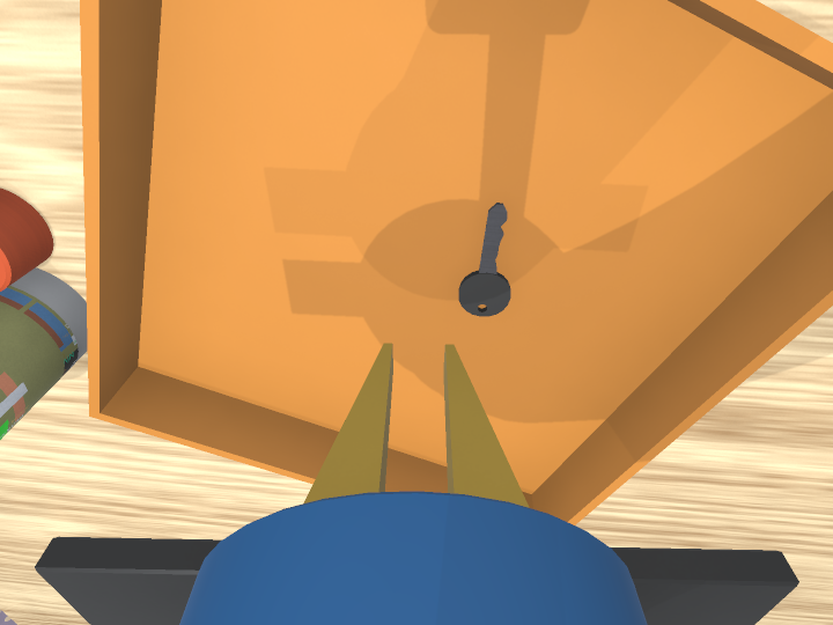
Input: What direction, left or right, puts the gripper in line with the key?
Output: right
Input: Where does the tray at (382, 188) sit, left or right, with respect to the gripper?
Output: left
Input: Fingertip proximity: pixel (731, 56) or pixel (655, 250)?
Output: pixel (655, 250)
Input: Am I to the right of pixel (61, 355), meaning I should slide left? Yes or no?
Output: yes
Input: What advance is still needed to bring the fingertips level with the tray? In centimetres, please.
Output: 6.2 centimeters
